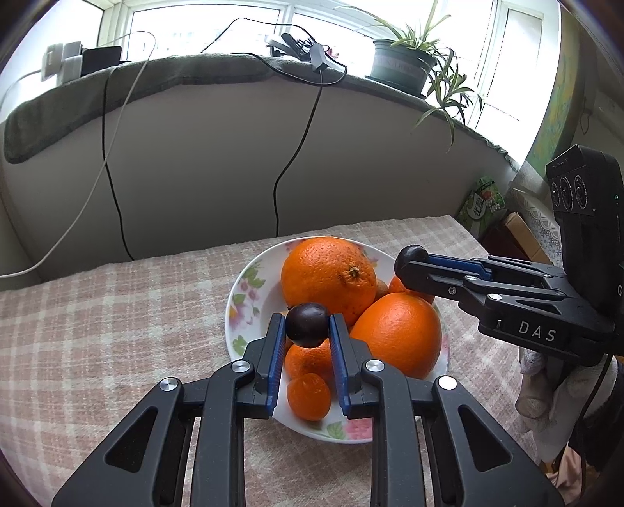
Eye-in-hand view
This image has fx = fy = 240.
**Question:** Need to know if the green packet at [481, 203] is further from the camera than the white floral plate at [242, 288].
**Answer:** yes

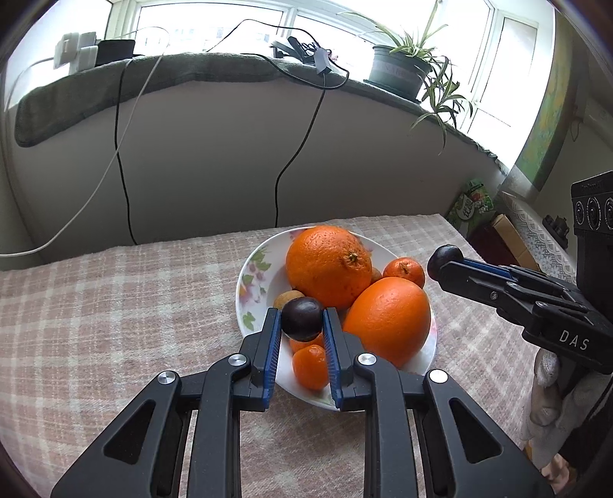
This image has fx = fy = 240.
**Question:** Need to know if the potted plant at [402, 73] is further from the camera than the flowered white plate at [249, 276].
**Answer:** yes

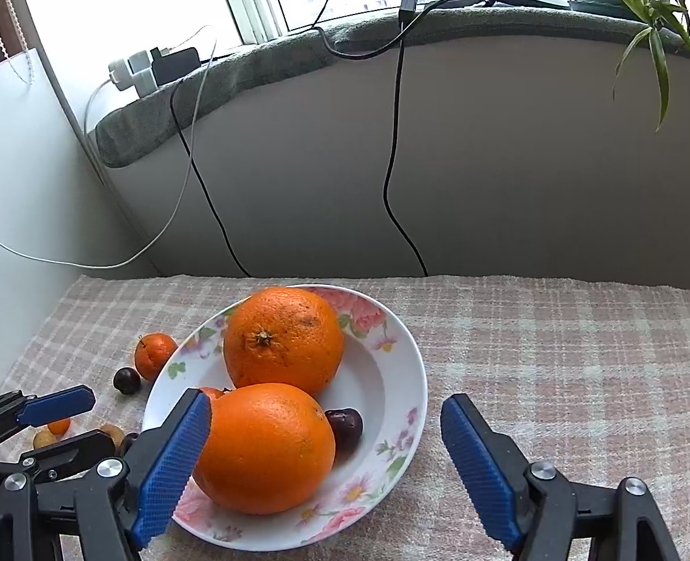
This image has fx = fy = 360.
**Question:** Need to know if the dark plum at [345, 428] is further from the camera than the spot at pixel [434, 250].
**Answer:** no

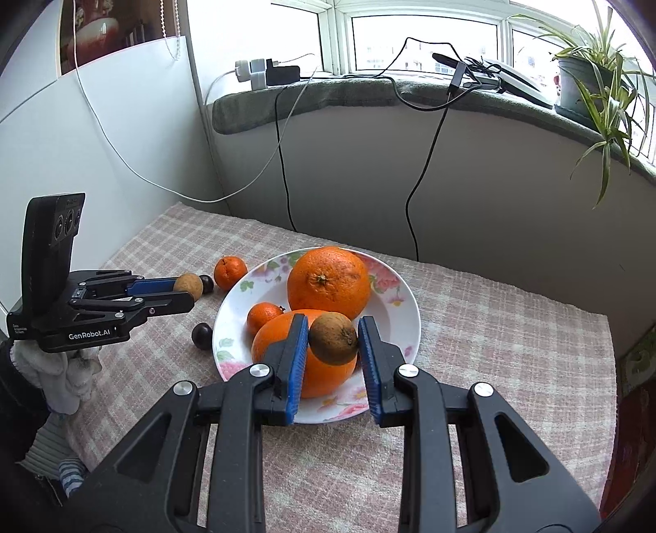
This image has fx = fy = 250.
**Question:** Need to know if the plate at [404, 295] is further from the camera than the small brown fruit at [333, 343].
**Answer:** yes

